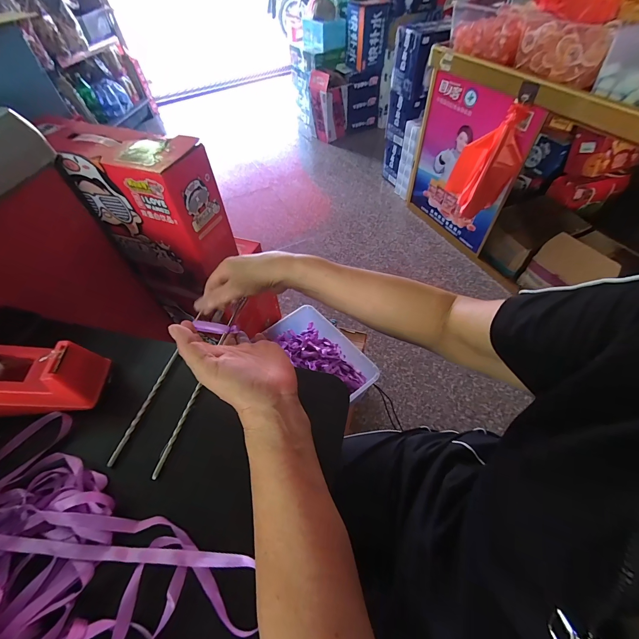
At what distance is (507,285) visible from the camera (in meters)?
1.48

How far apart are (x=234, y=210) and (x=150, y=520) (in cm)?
203.4

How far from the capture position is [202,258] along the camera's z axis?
53.1 centimetres

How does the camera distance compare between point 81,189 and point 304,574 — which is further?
point 81,189

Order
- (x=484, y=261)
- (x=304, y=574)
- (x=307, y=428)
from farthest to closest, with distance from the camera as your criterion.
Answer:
(x=484, y=261) → (x=307, y=428) → (x=304, y=574)

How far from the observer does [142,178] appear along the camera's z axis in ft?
1.42

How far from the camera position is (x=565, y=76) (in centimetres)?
102.4

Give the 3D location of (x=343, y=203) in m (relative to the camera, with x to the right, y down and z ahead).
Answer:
(0.156, -0.762, 1.962)

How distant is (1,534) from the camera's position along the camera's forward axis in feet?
0.82

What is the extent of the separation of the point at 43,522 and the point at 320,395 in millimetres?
366

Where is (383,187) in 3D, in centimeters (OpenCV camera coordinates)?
(45.3, -93.2, 210.7)

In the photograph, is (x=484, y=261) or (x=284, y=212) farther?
(x=284, y=212)

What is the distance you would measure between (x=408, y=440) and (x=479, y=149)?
123.6 cm

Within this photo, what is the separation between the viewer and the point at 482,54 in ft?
3.92

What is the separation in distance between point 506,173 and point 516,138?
0.393ft

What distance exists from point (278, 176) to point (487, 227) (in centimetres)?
149.8

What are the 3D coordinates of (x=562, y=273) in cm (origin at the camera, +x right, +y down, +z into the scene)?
(104.3, -19.7, 128.5)

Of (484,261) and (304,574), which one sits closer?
(304,574)

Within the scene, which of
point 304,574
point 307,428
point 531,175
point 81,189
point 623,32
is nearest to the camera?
point 304,574

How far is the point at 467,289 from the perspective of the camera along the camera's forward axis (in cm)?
146.6

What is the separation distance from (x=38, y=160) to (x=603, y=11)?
74.38 inches

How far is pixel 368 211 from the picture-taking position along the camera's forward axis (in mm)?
1890

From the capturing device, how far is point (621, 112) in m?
0.89
